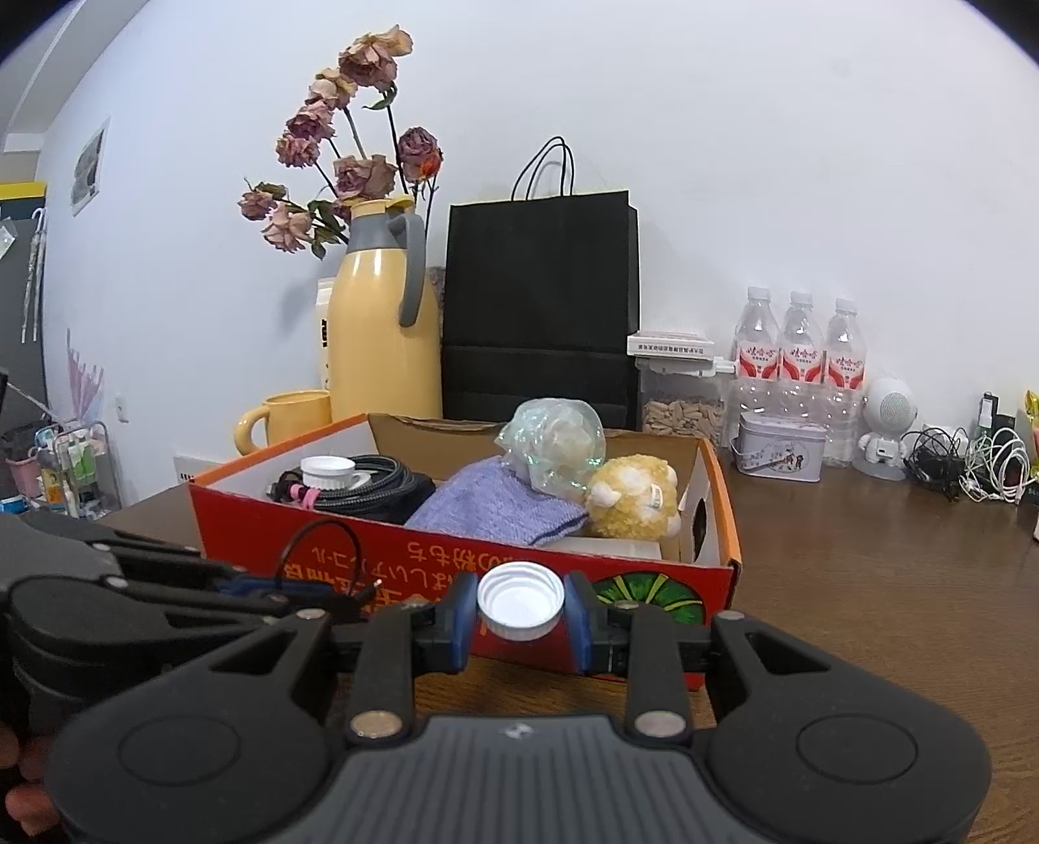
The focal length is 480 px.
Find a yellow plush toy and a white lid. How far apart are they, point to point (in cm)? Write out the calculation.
Yellow plush toy: at (633, 493), depth: about 26.1 cm
White lid: at (517, 596), depth: about 13.6 cm
Gap across the image: about 6.7 cm
Depth gap = 26.1 - 13.6 = 12.5 cm
Total distance = sqrt(gap across the image^2 + depth gap^2) = sqrt(6.7^2 + 12.5^2) = 14.2 cm
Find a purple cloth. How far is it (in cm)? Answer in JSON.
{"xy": [485, 502], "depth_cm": 28.5}
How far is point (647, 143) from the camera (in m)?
0.559
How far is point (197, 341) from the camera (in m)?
0.982
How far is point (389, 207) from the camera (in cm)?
48.3
